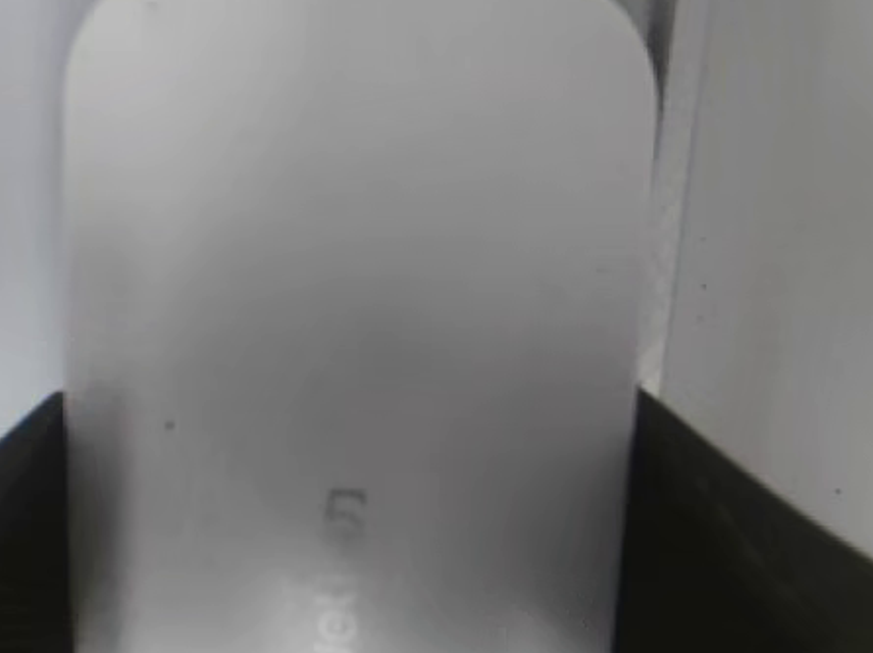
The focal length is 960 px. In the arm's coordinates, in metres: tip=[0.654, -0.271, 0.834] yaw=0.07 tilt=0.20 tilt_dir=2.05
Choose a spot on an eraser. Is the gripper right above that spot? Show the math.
Eraser: at (356, 304)
Going straight down, the gripper lands at: (340, 450)
Gap right in the image ≈ 0.003 m
Gap up in the image ≈ 0.025 m
Image right, in the arm's axes = (cos(yaw), sin(yaw)) = (cos(0.07), sin(0.07)) = (0.998, 0.070)
Image up, in the arm's axes = (-sin(yaw), cos(yaw)) = (-0.070, 0.998)
Move = gap right × image right + gap up × image up = 0.003 × (0.998, 0.070) + 0.025 × (-0.070, 0.998) = (0.001, 0.025) m
New position = tip + move = (0.654, -0.271) + (0.001, 0.025) = (0.655, -0.246) m
Distance to move = √(0.001² + 0.025²) = 0.025 m
Lined up (within 0.02 m)? 0.025 ≥ 0.02, so no
